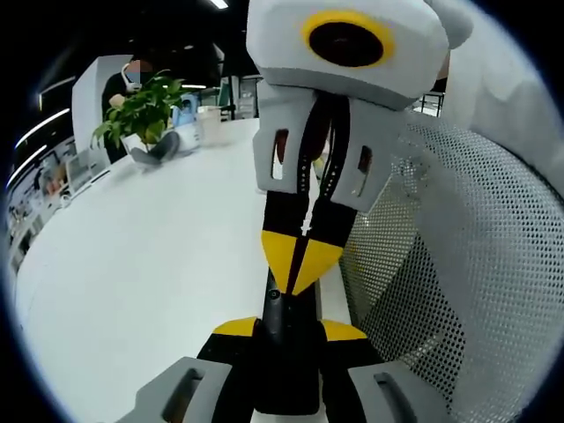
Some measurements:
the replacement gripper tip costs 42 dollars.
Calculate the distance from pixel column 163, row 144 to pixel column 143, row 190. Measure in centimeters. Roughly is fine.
25 cm.
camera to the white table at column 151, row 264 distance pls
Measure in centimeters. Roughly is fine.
16 cm.
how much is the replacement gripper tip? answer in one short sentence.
it costs 42 dollars.
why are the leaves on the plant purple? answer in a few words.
they're not purple, they're green
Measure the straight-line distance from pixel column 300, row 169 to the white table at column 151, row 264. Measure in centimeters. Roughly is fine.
19 cm.
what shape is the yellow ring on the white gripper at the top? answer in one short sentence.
it's an oval.
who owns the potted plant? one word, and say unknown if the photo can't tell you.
unknown
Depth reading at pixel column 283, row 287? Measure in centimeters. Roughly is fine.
11 cm.
